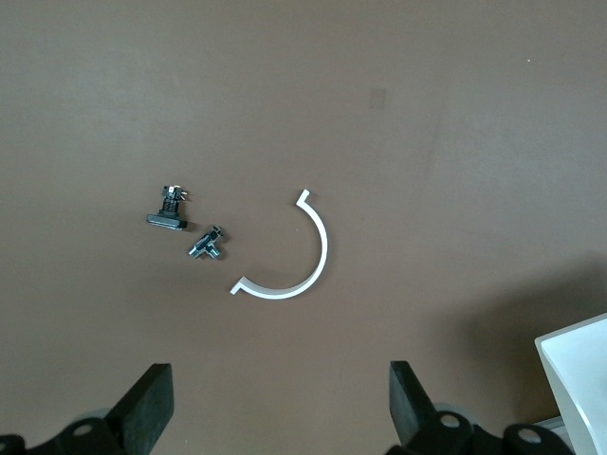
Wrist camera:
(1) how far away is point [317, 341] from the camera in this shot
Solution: 58.4 centimeters
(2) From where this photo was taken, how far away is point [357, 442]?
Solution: 60.6 centimeters
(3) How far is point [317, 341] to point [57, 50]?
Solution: 58.9 centimeters
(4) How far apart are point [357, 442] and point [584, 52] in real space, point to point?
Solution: 67.4 centimeters
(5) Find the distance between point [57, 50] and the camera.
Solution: 53.9 centimeters
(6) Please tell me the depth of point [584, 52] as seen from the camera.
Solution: 50.0 centimeters
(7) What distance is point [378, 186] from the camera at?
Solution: 54.3 centimeters
